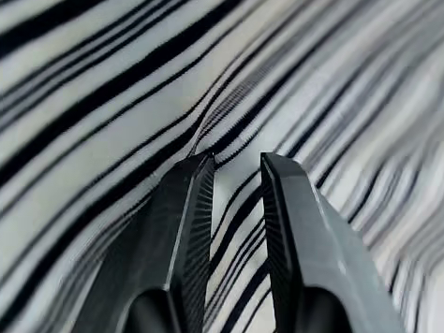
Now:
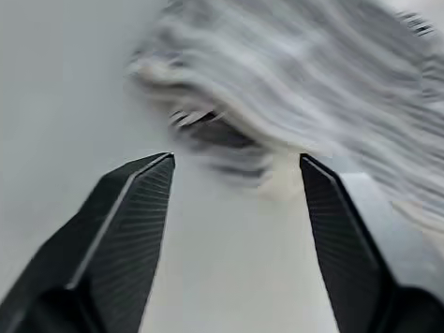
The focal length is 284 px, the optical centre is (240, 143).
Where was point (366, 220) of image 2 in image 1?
on the gripper
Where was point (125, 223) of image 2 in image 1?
on the gripper
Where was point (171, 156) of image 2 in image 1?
on the gripper
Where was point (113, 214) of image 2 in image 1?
on the gripper
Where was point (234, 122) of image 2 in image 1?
out of view
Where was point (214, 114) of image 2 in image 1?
out of view
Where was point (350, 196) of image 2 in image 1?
on the gripper
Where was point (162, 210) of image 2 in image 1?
on the gripper
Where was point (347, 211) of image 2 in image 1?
on the gripper
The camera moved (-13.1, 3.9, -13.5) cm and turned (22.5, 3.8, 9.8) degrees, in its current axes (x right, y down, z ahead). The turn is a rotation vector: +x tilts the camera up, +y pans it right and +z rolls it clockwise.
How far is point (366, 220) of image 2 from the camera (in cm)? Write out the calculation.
Match in image 1: it moves with the camera, so can't triangulate
Depth ≈ 6.0 cm
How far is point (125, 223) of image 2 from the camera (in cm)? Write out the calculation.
Match in image 1: it moves with the camera, so can't triangulate
Depth ≈ 6.5 cm
